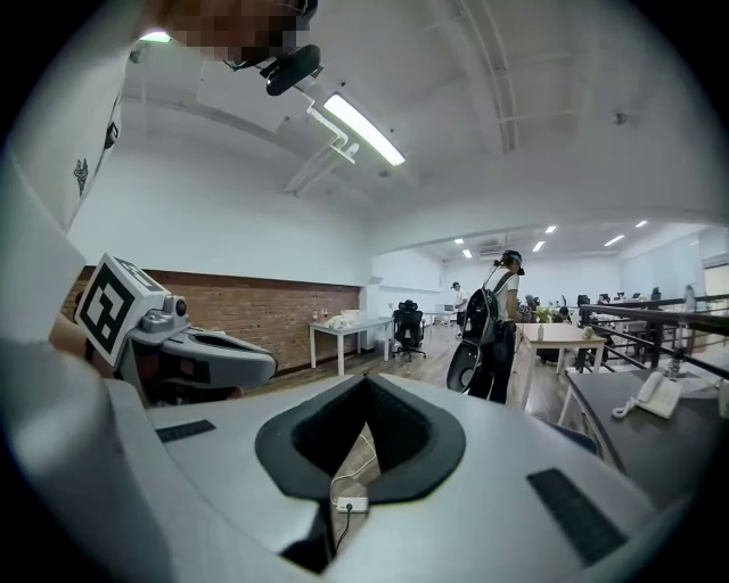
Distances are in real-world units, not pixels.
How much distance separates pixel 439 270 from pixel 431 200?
14.514ft

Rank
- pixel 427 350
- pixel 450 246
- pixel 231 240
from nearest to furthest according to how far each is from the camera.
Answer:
pixel 231 240
pixel 427 350
pixel 450 246

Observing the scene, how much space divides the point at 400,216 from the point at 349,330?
2.296 m

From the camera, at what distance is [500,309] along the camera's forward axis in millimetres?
1117

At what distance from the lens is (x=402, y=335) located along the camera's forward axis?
305.2 cm

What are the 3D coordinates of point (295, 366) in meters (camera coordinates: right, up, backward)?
(-1.128, -1.217, -2.454)

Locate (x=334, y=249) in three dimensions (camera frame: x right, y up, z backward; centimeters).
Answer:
(-57.9, 69.0, -294.6)

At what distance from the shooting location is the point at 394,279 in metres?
4.485

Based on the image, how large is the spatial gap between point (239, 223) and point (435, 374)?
3.444 m

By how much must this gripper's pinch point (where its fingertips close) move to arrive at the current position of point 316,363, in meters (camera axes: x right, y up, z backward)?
(-0.863, -1.225, -2.614)

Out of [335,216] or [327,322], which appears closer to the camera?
[327,322]

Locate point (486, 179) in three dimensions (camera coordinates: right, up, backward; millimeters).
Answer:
(1879, 1724, -2093)

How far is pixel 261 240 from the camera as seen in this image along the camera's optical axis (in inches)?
80.09

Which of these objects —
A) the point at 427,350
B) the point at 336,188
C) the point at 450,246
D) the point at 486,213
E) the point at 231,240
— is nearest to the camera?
the point at 231,240

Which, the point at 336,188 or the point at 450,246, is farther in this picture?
the point at 450,246

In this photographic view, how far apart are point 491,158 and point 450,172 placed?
72.6 centimetres

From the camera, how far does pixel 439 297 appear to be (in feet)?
21.024

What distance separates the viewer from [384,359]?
3074 mm

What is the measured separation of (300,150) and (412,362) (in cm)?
378.7

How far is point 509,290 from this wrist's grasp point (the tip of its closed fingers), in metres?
1.505

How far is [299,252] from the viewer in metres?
2.456

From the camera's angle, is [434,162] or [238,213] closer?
[238,213]

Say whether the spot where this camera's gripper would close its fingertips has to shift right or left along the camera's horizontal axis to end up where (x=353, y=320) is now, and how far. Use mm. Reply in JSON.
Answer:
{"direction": "left", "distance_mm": 190}

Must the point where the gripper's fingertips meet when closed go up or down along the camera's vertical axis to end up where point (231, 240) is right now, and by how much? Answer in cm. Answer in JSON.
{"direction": "up", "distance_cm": 64.9}

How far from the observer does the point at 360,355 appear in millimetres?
3281

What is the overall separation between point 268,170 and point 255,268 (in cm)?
147.6

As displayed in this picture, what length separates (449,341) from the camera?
164.46 inches
